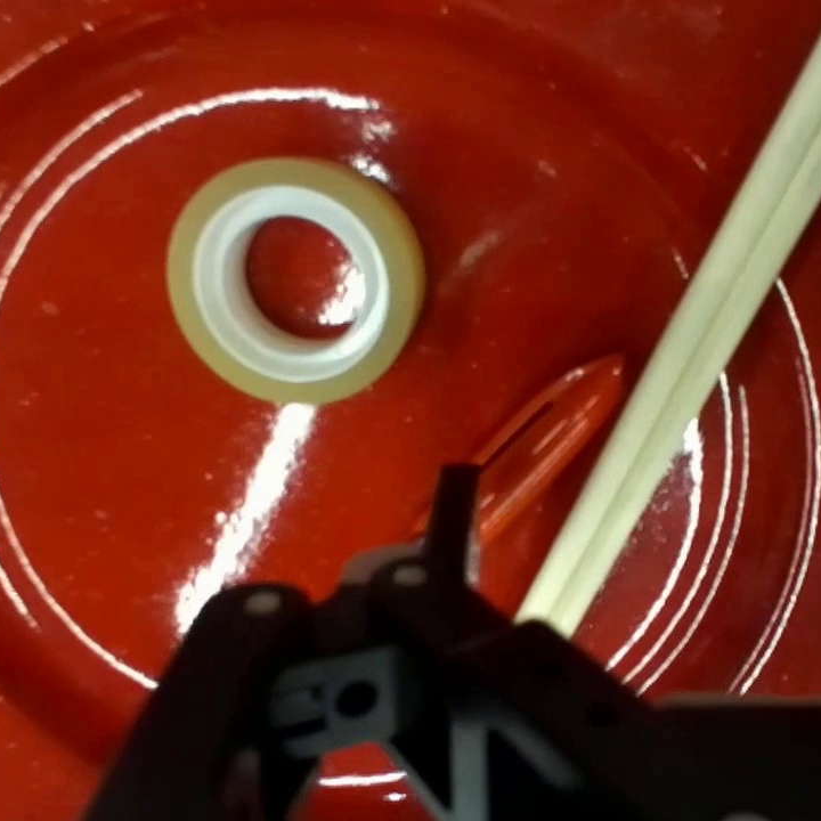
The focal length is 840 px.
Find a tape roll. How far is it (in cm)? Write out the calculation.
Location: (289, 368)
Endpoints: (168, 281), (423, 281)
Span in pixels = 423 - 168 = 255 px
True span ≈ 4.6 cm
Depth = focal length * true span / span in pixels = 840 * 4.6 / 255 = 15.2 cm
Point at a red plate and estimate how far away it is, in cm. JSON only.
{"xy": [56, 482], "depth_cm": 17.5}
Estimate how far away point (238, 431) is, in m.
0.170
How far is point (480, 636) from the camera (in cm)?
9.7
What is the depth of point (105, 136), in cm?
15.1
